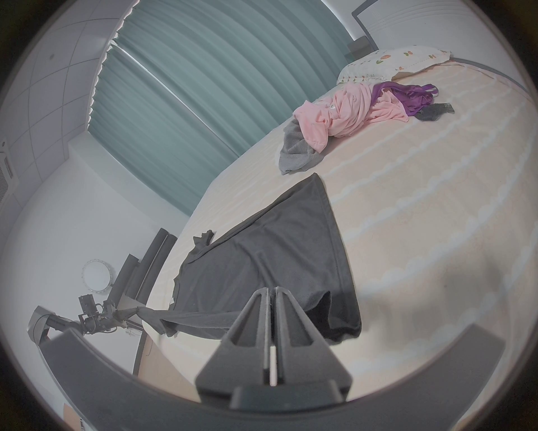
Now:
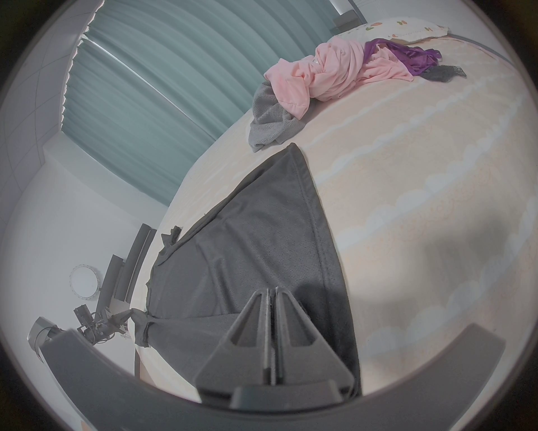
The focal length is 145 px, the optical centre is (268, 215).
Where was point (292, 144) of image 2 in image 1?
[315, 174]
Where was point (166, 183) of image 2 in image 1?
[187, 192]
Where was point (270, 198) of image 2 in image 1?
[300, 211]
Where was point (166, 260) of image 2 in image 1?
[198, 258]
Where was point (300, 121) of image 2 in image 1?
[320, 154]
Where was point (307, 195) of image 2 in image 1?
[325, 210]
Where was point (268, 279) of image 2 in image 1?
[300, 260]
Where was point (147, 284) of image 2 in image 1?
[175, 279]
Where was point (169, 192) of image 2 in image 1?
[190, 201]
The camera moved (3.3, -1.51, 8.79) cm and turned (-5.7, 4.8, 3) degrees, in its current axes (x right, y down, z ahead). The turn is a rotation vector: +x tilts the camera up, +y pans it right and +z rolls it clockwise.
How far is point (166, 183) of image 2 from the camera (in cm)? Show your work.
Match in image 1: (187, 192)
Lens distortion: too large to triangulate
Depth ≈ 191.7 cm
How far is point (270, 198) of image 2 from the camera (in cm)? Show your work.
Match in image 1: (300, 211)
Lens distortion: small
Corrected for the turn = (300, 211) rotated by (5.7, -4.8, -3) degrees = (287, 195)
Shift in x = 287 − 270 = 17 px
Pixels from centre = 287 − 268 = 19 px
Depth = (focal length × move right − pixels from centre × move ahead) ÷ shift = (145 × 3.3 − 19 × 8.79) ÷ 17 = (478.5 − 167.01) ÷ 17 = 311.49 ÷ 17 = 18.3 cm
